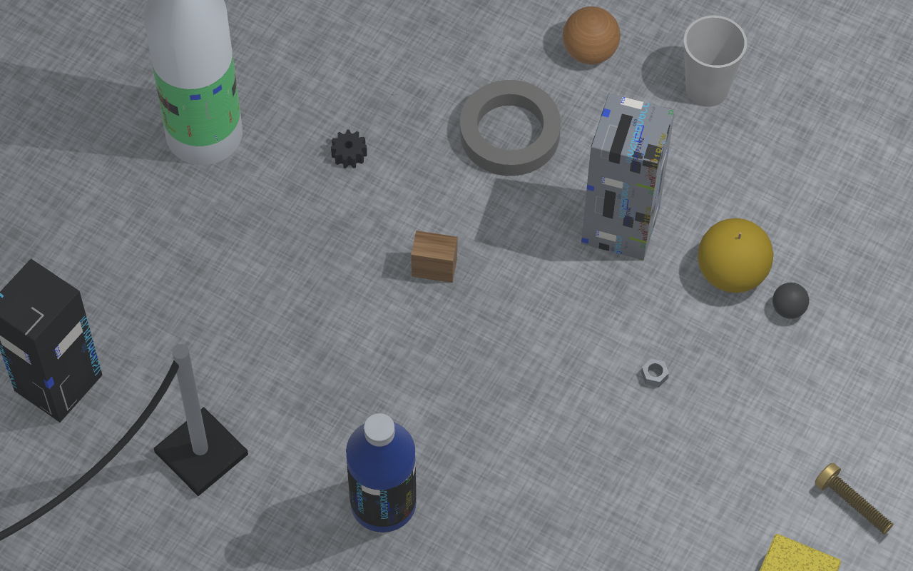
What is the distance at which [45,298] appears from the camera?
2435 millimetres

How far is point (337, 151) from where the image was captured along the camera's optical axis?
2.723 m

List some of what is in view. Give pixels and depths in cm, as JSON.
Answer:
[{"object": "ball", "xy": [790, 300], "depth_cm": 261.2}, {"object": "box", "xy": [626, 175], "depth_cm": 253.8}]

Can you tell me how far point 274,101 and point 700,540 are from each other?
71.6 centimetres

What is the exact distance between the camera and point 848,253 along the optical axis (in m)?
2.684

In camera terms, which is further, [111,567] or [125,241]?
[125,241]

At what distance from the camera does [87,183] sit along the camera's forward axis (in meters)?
2.723

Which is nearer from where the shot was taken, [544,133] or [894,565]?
[894,565]

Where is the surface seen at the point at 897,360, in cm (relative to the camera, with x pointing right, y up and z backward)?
(48.0, -8.1, -261.9)

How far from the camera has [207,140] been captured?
105.97 inches

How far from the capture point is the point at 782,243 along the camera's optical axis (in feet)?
8.824

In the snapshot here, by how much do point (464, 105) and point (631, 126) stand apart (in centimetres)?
28.7

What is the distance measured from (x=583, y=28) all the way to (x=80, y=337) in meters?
0.685

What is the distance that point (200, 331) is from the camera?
263.2cm

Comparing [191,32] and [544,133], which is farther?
[544,133]

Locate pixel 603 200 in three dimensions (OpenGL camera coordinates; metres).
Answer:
(0.159, 0.092, -2.594)

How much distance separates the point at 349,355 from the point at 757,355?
1.456 ft

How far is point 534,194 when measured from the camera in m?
2.719
